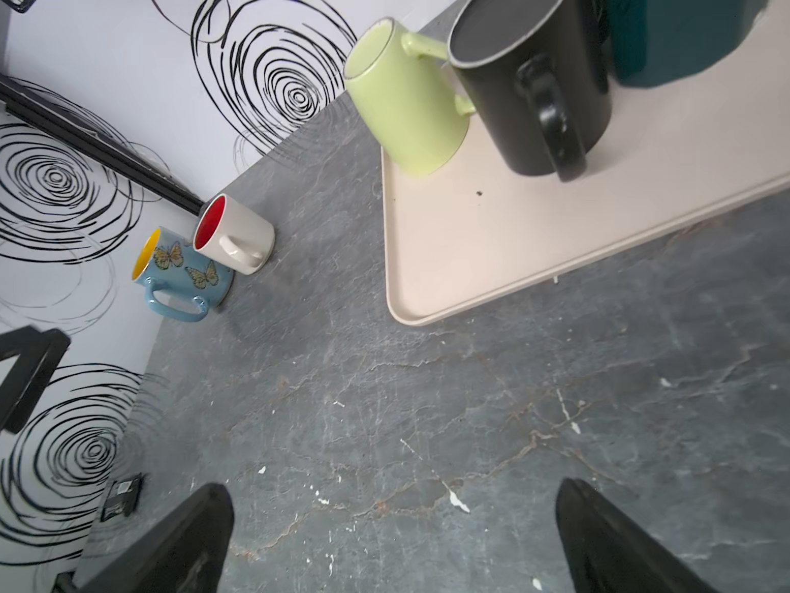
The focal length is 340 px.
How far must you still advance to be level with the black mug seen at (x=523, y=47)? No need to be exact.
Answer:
16 centimeters
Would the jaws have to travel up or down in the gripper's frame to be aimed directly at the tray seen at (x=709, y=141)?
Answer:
up
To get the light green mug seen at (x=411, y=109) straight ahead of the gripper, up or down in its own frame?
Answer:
up
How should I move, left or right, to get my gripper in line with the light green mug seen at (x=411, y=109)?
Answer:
right
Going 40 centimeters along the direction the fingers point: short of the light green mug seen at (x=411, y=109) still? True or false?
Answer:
false
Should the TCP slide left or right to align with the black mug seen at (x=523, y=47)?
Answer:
right
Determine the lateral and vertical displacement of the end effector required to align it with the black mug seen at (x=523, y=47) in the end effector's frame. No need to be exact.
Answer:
7 centimeters to the right; 12 centimeters up
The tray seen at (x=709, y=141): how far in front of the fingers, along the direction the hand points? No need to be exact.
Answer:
15 centimeters
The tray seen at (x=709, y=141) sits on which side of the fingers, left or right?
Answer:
right
